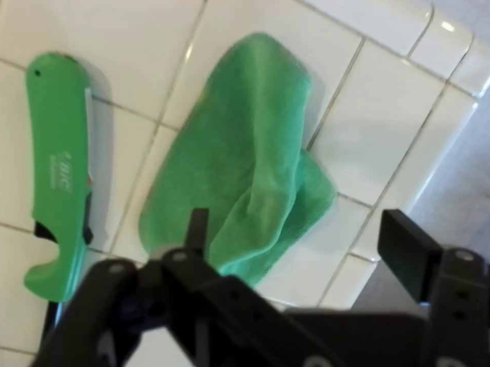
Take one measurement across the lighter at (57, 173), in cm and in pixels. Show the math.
Real size ≈ 17.9 cm
Edges: (57, 303), (58, 54)
Size in pixels = sqrt((58 - 57)^2 + (303 - 54)^2) = 249 px
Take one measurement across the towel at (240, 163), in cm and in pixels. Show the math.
Real size ≈ 13.2 cm
Edges: (180, 130), (327, 211)
Size in pixels = sqrt((327 - 180)^2 + (211 - 130)^2) = 168 px
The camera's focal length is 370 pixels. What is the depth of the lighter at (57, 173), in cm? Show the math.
Depth = focal length * real size / size in pixels = 370 * 17.9 / 249 = 26.6 cm
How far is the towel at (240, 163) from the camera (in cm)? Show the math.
Depth = focal length * real size / size in pixels = 370 * 13.2 / 168 = 29.1 cm
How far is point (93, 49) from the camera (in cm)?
24.0
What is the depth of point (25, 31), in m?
0.231
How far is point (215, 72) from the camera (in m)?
0.255
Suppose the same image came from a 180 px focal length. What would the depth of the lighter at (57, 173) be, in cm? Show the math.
Depth = focal length * real size / size in pixels = 180 * 17.9 / 249 = 12.9 cm
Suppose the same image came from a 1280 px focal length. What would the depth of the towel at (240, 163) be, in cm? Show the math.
Depth = focal length * real size / size in pixels = 1280 * 13.2 / 168 = 100.6 cm
